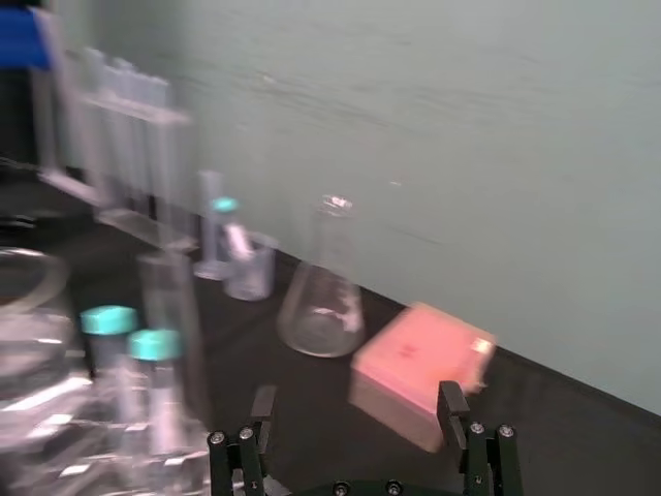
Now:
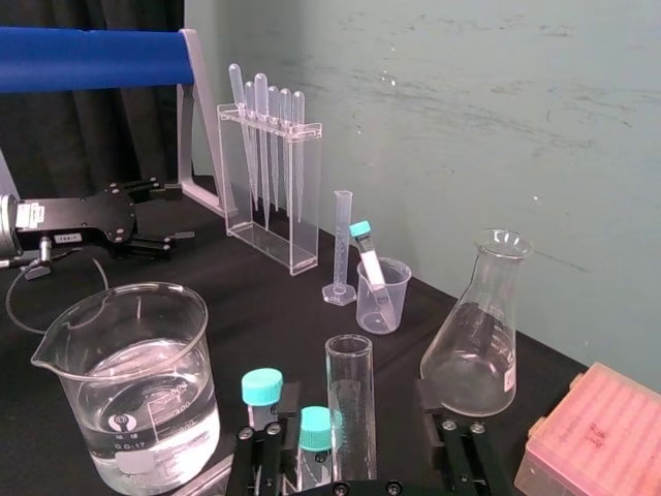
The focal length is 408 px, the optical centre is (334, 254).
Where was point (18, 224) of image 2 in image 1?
out of view
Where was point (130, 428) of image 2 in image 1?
out of view
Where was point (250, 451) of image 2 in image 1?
on the gripper
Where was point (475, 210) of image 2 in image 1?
[330, 193]
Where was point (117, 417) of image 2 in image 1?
out of view
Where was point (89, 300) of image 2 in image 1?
out of view
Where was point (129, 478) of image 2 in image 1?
out of view
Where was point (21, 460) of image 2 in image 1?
out of view
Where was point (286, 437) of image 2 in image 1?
on the gripper
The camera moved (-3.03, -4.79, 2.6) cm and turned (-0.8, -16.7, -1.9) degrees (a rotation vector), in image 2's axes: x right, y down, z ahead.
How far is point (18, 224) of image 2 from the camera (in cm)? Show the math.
Match in image 1: out of view, so can't triangulate
Estimated depth: about 36.1 cm
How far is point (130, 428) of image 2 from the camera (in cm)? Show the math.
Match in image 1: out of view, so can't triangulate
Estimated depth: about 24.0 cm
